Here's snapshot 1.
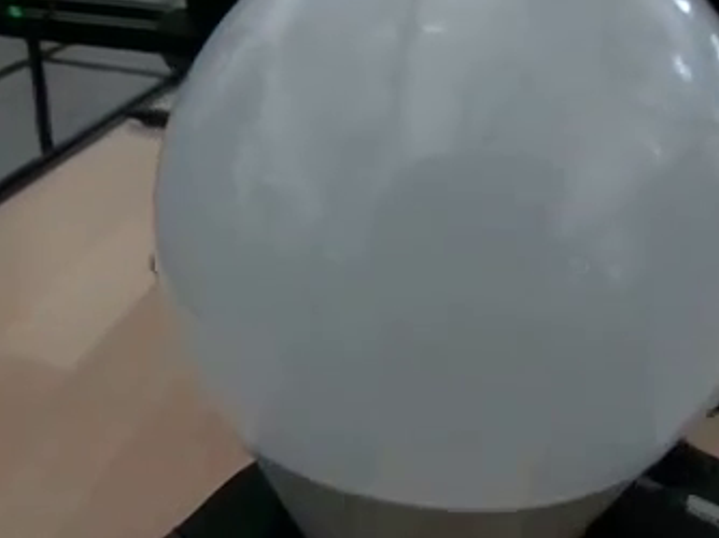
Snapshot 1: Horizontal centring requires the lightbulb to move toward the left.
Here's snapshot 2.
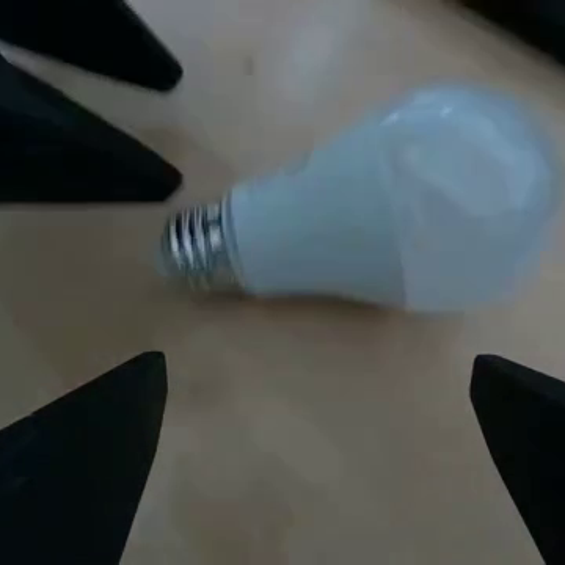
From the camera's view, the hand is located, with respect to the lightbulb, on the left.
